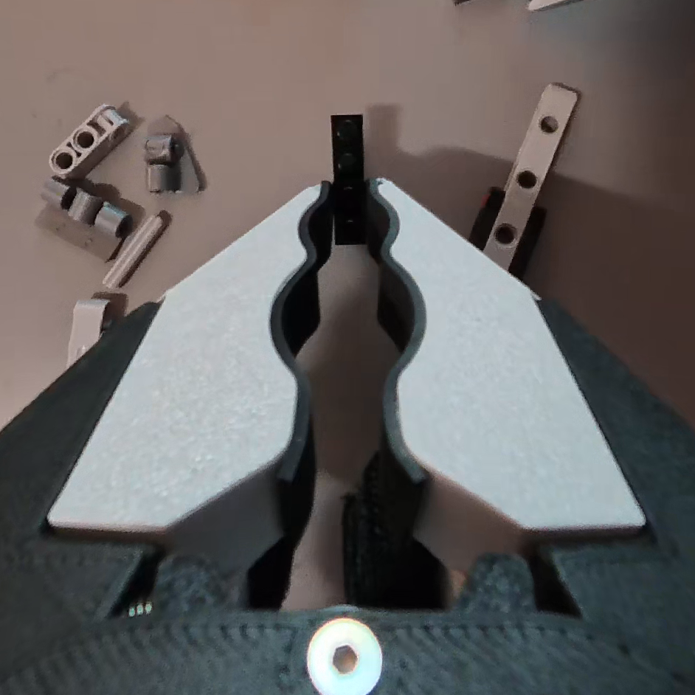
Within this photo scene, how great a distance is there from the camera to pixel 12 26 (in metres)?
0.158

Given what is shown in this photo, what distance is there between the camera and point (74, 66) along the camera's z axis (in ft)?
0.519

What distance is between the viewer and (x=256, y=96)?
15.8 centimetres

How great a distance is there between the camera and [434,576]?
16.7 centimetres

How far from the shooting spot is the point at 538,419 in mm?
78

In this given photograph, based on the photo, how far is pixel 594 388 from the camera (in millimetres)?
81

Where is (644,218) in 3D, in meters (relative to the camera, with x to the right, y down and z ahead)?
(0.081, -0.037, 0.158)

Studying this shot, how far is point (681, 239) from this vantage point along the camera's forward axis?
0.158 metres

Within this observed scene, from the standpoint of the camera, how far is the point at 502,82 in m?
0.155

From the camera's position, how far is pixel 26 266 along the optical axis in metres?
0.164

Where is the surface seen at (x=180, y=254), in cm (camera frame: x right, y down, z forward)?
(-4.6, -2.8, 16.3)

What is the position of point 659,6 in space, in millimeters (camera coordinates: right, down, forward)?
(88, -97, 152)
